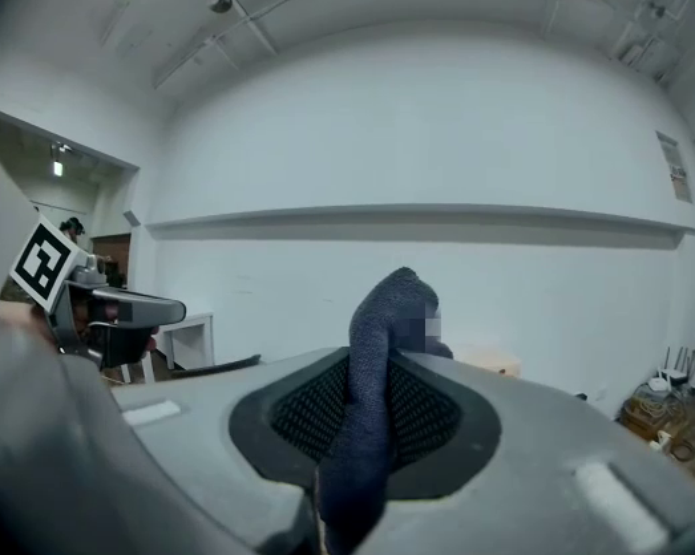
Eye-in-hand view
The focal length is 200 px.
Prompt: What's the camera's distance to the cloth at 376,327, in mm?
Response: Close to 105 mm.

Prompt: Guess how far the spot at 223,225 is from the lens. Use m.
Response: Approximately 1.413 m.

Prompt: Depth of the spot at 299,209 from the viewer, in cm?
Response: It's 104.4 cm away.

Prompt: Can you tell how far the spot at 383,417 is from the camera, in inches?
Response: Looks like 3.8 in.

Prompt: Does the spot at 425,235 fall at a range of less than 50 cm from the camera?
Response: no

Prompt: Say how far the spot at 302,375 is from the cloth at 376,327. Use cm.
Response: approx 4.4 cm

